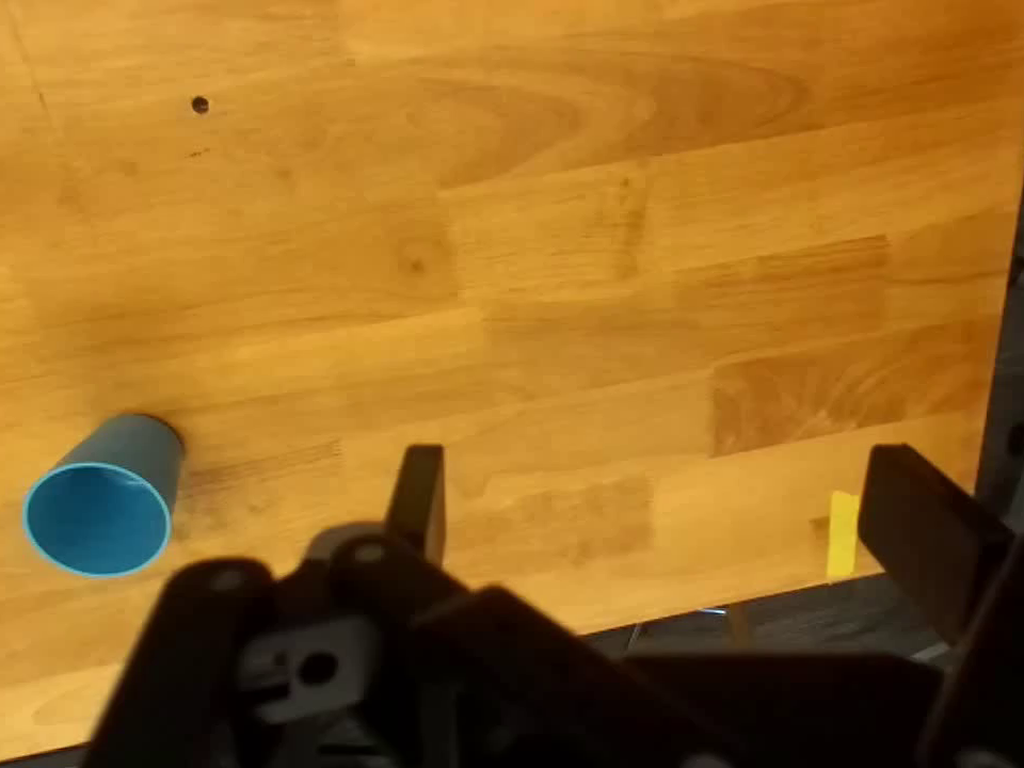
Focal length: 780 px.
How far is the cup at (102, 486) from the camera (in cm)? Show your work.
True span ≈ 7.6 cm
Edges: (70, 451), (161, 550)
Apparent span = √((161 - 70)² + (550 - 451)²) = 134 px
Depth = focal length × true span / apparent span = 780 × 7.6 / 134 = 44.2 cm
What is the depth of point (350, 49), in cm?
43.4
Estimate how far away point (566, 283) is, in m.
0.511
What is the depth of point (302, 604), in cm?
11.0
